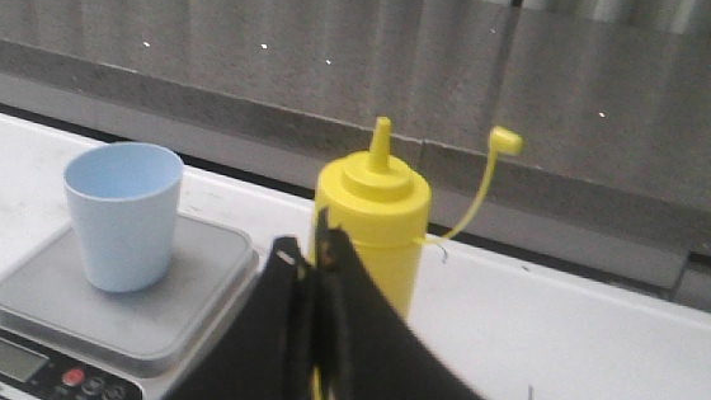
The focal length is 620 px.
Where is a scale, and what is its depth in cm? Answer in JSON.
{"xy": [90, 329], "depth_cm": 39.5}
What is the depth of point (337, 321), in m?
0.083
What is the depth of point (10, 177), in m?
0.619
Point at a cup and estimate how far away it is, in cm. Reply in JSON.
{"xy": [125, 212], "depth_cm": 38.2}
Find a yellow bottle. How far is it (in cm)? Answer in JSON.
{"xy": [377, 225], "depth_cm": 31.2}
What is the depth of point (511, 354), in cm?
45.8
